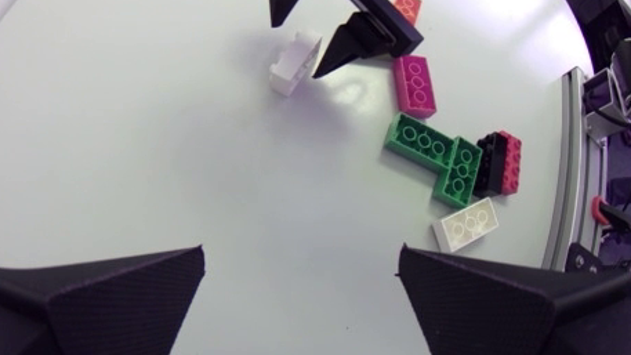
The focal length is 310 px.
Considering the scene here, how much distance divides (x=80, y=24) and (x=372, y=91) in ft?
1.214

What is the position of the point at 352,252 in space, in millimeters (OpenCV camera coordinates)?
(33, 65, 268)

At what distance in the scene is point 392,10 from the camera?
7.65 inches

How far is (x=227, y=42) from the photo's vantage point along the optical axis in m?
0.295

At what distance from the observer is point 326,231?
26.9cm

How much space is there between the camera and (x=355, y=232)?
27.2cm

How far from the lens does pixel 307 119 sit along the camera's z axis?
288mm

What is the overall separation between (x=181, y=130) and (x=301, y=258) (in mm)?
159

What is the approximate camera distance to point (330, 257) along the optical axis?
0.869 ft

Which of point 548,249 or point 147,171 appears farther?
point 548,249

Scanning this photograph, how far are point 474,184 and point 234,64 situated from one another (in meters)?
0.270

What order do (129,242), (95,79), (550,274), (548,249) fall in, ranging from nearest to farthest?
(550,274), (129,242), (95,79), (548,249)

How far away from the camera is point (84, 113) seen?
259mm

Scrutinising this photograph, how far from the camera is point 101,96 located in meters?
0.266

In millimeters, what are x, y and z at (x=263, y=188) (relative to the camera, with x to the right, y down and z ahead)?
(-45, 10, 269)

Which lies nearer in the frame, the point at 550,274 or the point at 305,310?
the point at 550,274

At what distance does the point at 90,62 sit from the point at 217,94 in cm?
16.9

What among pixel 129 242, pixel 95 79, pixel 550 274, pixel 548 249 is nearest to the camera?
pixel 550 274

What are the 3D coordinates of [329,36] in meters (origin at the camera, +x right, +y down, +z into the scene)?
(0.016, -0.150, 0.312)

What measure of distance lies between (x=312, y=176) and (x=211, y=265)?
0.118m

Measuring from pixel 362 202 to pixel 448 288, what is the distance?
0.198 m

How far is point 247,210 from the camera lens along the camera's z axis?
0.264 m

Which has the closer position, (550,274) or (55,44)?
(550,274)
